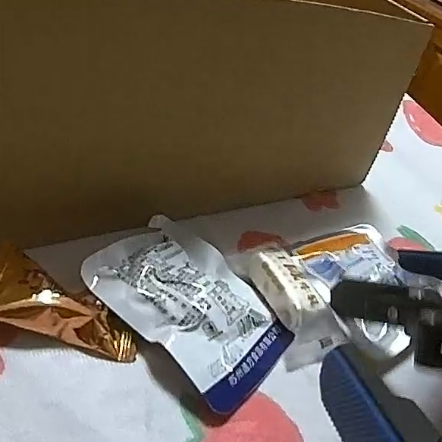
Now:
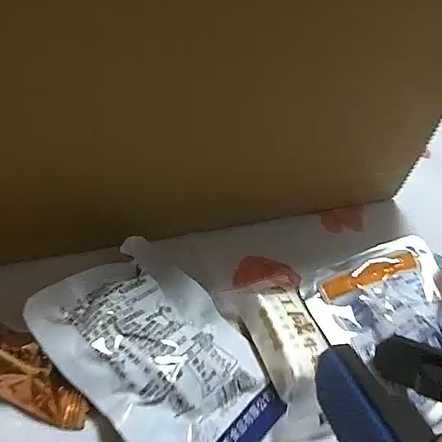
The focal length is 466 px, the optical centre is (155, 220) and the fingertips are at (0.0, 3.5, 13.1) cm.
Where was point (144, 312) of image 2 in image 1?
[175, 266]
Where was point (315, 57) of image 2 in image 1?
[288, 69]
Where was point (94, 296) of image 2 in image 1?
[134, 257]
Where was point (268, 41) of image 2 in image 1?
[253, 58]
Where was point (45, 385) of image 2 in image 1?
[103, 325]
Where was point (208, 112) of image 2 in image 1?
[213, 113]
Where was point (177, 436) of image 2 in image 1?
[212, 354]
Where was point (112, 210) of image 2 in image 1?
[141, 193]
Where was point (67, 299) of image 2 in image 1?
[113, 260]
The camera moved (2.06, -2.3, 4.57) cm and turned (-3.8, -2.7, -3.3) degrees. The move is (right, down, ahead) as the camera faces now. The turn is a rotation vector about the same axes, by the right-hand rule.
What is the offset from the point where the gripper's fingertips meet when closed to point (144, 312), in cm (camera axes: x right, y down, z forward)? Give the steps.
Same point in image 1: (175, 266)
Lens distortion: small
Corrected for the turn = (175, 266) rotated by (3.8, 2.7, 3.3) degrees = (195, 237)
Shift in y = 237 - 312 = -75 px
Pixels from centre = 237 - 220 = 17 px
Depth = (focal length * move down - pixels from centre * move ahead) / shift = (466 * (-2.3) - 17 * 4.57) / (-75) = (-1071.8 - 77.69) / (-75) = -1149.49 / (-75) = 15.3 cm
Right of the camera = (x - centre x) * depth / focal length = (144 - 155) * 15.3 / 466 = -0.4 cm
Down from the camera = (y - centre y) * depth / focal length = (312 - 220) * 15.3 / 466 = 3.0 cm
From the fingertips = (right, down, depth) - fingertips = (-0.4, 3.0, 15.3) - (0.0, 3.5, 13.1) = (-0.4, -0.5, 2.2) cm
Between the fingers? no
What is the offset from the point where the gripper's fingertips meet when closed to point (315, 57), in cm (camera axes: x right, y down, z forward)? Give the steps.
Same point in image 1: (288, 69)
Lens distortion: noticeable, but triangulation still works here
Corrected for the turn = (288, 69) rotated by (3.8, 2.7, 3.3) degrees = (325, 40)
Shift in y = 40 - 57 = -17 px
Pixels from centre = 40 - 220 = -180 px
Depth = (focal length * move down - pixels from centre * move ahead) / shift = (466 * (-2.3) - (-180) * 4.57) / (-17) = (-1071.8 - (-822.6)) / (-17) = -249.2 / (-17) = 14.7 cm
Right of the camera: about 5.5 cm
Down from the camera: about -5.7 cm
From the fingertips = (right, down, depth) - fingertips = (5.5, -5.7, 14.7) - (0.0, 3.5, 13.1) = (5.5, -9.2, 1.6) cm
Between the fingers? no
